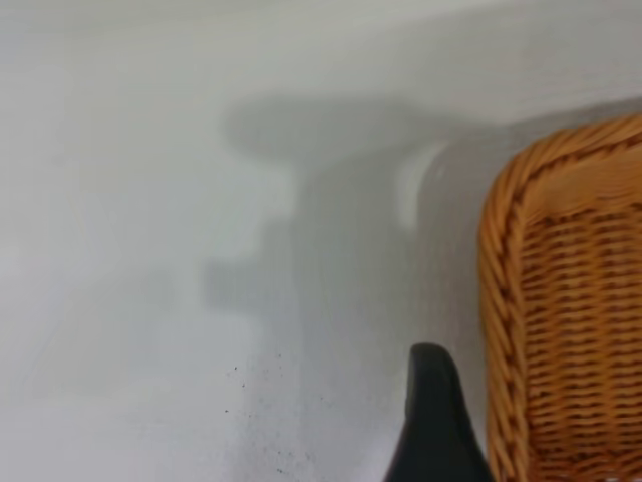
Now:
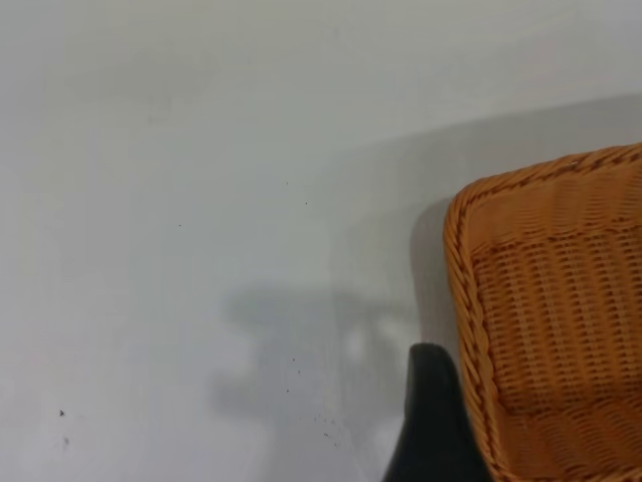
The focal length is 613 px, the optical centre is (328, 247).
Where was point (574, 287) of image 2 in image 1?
out of view
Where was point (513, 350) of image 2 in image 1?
[557, 370]
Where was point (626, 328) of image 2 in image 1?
out of view
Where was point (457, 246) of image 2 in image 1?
[504, 250]
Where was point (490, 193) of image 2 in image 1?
[571, 158]
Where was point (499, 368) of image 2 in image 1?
[534, 396]
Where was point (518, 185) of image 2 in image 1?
[622, 144]
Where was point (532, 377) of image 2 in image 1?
[580, 409]
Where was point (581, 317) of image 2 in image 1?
out of view
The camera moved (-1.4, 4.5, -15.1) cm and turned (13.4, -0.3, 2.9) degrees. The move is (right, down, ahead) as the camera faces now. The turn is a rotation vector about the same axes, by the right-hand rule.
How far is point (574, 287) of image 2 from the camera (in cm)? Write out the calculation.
Match in image 1: out of view, so can't triangulate
Estimated depth: about 41.7 cm
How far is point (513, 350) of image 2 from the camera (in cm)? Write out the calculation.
Match in image 1: (557, 370)
Lens distortion: small
Without the rotation = (557, 370) rotated by (-13.4, 0.3, -2.9) degrees = (589, 517)
Parallax in y = 517 - 350 = 167 px
Pixels from centre = 517 - 247 = 270 px
Depth = (focal length * move down - pixels from centre * move ahead) / parallax = (613 * 4.5 - 270 * (-15.1)) / 167 = (2758.5 - (-4077)) / 167 = 6835.5 / 167 = 40.9 cm
